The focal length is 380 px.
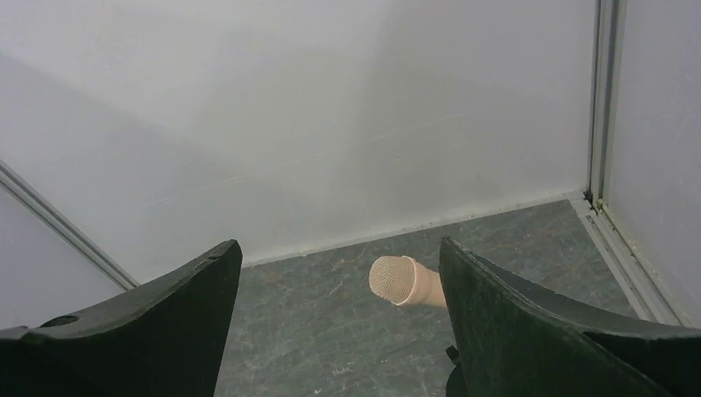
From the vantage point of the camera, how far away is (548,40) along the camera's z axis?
62.3 cm

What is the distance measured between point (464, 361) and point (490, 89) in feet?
2.119

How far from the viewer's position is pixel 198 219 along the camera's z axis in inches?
35.92

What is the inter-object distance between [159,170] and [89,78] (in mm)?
217

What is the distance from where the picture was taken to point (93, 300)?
0.970m

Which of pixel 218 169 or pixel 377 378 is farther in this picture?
pixel 218 169

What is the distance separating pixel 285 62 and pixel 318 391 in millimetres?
574

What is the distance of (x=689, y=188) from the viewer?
0.501m

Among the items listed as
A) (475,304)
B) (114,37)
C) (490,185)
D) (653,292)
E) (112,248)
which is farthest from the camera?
(112,248)

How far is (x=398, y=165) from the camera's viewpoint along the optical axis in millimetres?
790

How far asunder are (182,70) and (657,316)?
2.840ft

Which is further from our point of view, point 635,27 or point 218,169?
point 218,169

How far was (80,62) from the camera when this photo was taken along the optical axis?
2.243 feet

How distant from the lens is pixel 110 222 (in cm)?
93.6

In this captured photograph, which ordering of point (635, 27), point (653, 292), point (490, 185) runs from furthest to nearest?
1. point (490, 185)
2. point (653, 292)
3. point (635, 27)

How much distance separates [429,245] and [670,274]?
1.285 ft

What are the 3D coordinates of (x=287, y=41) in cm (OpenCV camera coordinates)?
(-10.7, -26.6, 64.6)

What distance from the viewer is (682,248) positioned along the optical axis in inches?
21.36

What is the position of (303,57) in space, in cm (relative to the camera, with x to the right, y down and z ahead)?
(-8.2, -24.4, 66.2)

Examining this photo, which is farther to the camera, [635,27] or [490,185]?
[490,185]

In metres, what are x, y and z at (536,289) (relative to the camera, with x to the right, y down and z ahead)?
(0.045, 0.022, 0.094)

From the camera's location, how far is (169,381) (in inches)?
3.41

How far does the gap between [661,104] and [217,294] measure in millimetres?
632
